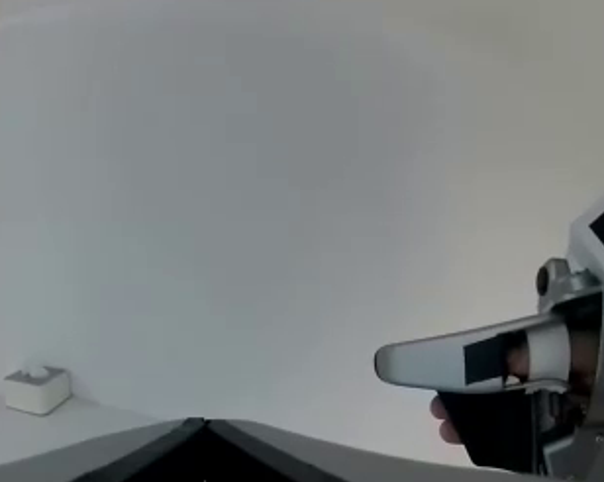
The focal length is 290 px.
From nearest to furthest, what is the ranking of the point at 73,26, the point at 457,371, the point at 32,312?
the point at 457,371, the point at 32,312, the point at 73,26

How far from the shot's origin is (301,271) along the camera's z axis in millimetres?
516

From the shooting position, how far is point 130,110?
1.814 feet

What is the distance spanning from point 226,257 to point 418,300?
1.111ft

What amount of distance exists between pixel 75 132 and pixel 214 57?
0.375 meters

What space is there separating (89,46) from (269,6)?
47.3cm

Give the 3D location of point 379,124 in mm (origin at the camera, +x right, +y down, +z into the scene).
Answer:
(141, -203, 534)

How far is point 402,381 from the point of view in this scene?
154 millimetres

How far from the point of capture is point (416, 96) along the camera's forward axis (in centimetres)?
53.7

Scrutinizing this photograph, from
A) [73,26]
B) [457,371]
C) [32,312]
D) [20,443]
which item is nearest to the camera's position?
[457,371]

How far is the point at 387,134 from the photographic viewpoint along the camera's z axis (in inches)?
20.96

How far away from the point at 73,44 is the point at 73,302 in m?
0.720

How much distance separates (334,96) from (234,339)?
0.479 m

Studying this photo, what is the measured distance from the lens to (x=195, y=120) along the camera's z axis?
0.545 m

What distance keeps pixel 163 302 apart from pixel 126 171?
293mm

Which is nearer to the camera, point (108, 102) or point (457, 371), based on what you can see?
point (457, 371)

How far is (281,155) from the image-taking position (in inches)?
21.00

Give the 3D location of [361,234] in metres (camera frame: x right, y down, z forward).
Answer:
(0.100, -0.012, 0.520)

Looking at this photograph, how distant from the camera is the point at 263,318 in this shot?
511mm

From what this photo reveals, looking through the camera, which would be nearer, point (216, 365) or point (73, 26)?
point (216, 365)

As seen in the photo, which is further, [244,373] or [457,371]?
[244,373]

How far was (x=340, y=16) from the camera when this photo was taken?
556mm

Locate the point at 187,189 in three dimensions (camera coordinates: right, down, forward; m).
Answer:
(-0.212, -0.104, 0.534)
